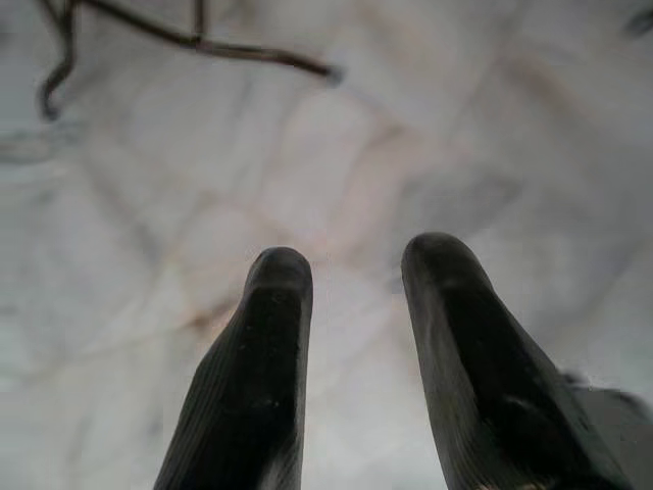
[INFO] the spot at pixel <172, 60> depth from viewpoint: 819 mm.
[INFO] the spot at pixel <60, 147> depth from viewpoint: 861 mm.
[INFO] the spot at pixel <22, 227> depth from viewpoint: 869 mm.
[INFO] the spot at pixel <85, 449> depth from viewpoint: 803 mm.
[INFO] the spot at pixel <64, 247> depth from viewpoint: 839 mm.
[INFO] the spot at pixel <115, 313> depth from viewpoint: 803 mm.
